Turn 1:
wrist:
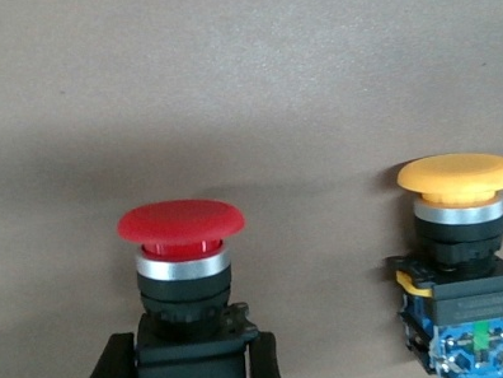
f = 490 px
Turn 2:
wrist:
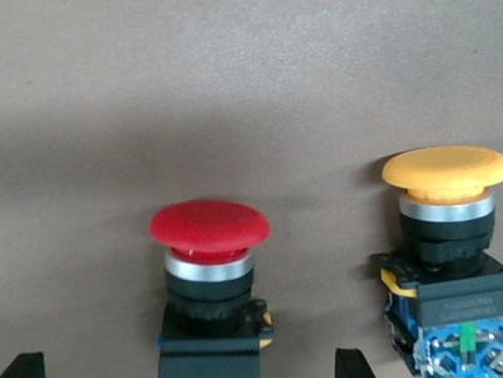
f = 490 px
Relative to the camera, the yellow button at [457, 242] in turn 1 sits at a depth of 16.6 centimeters.
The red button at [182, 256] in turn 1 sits 14.5 centimeters from the camera.
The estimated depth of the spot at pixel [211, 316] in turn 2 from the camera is 15.6 centimeters.
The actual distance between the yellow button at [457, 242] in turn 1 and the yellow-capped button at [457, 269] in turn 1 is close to 1.1 centimeters.
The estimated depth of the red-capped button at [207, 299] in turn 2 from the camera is 15.5 centimeters.
